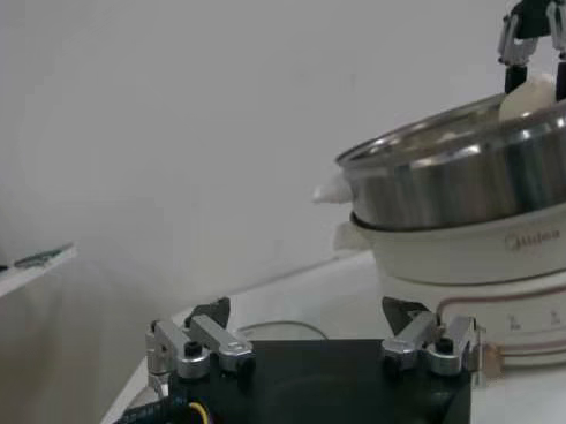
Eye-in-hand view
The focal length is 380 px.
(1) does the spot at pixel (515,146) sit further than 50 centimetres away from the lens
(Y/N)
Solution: N
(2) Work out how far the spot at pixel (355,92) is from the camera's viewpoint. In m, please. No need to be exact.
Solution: 0.71 metres
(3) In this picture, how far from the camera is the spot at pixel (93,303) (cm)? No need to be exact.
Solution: 83 centimetres
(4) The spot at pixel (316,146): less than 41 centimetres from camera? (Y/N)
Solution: N
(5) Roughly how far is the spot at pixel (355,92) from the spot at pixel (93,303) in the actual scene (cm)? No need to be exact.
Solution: 70 centimetres
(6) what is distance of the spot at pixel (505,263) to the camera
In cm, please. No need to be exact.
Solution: 31 centimetres
